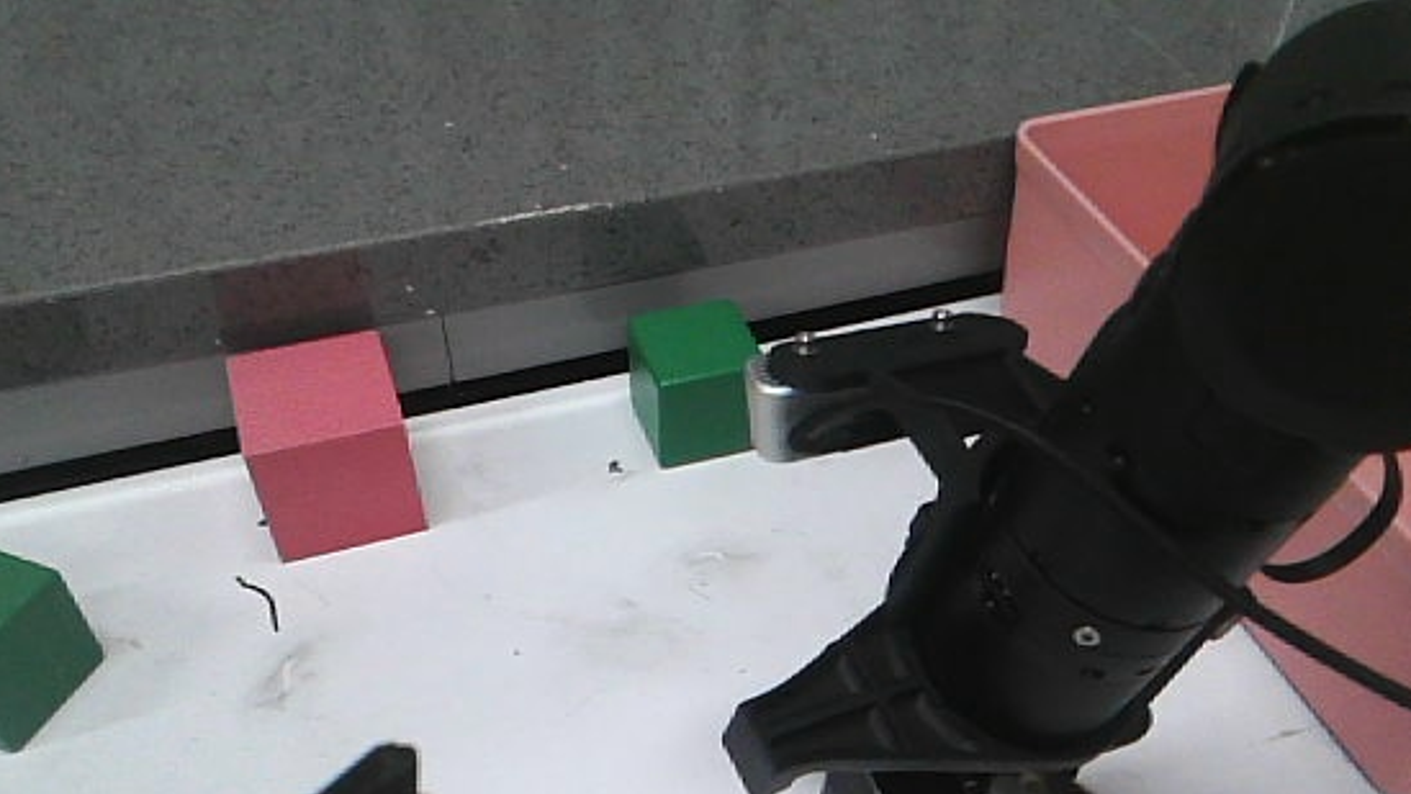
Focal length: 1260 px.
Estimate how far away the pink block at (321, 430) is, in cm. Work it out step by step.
Physical size: about 8.1 cm
Opposite edges: (302, 346), (348, 546)
Size in pixels = sqrt((348 - 302)^2 + (546 - 346)^2) = 205 px
Distance from the camera = focal length * physical size / size in pixels = 1260 * 8.1 / 205 = 49.8 cm
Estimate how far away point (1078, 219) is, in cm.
52.6
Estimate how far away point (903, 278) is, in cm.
62.4
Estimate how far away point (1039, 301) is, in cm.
57.7
